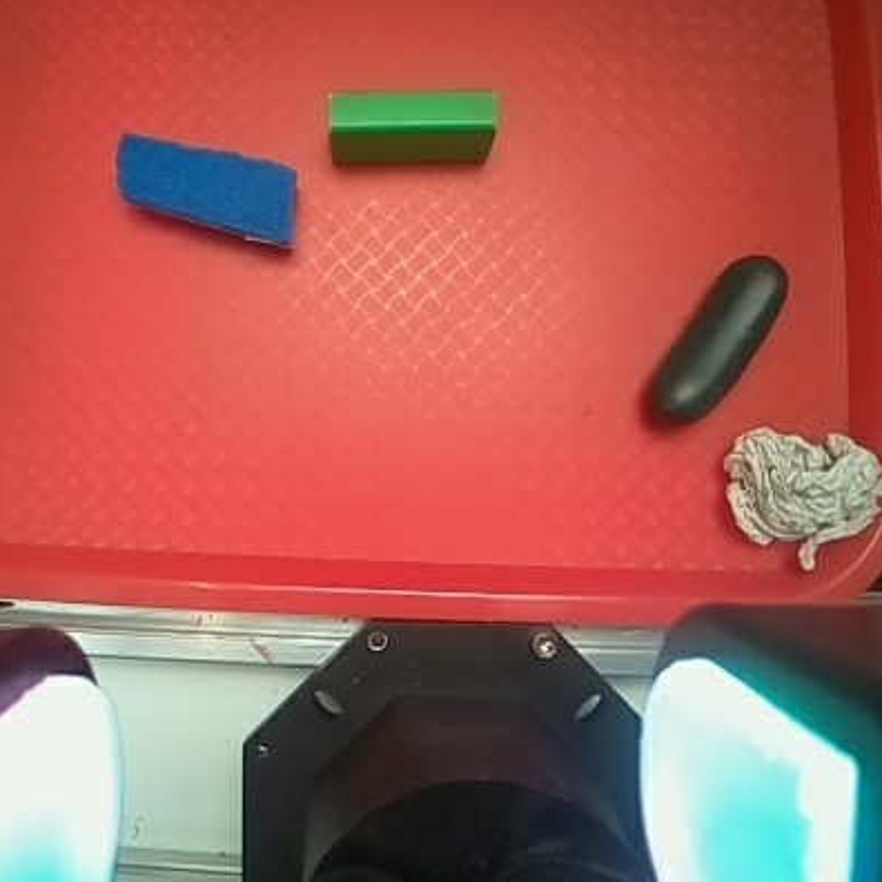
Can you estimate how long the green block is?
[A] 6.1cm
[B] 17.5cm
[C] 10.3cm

[A] 6.1cm

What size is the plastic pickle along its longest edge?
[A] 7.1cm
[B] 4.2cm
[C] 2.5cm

[A] 7.1cm

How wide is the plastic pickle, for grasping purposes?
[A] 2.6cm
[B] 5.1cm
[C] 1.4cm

[A] 2.6cm

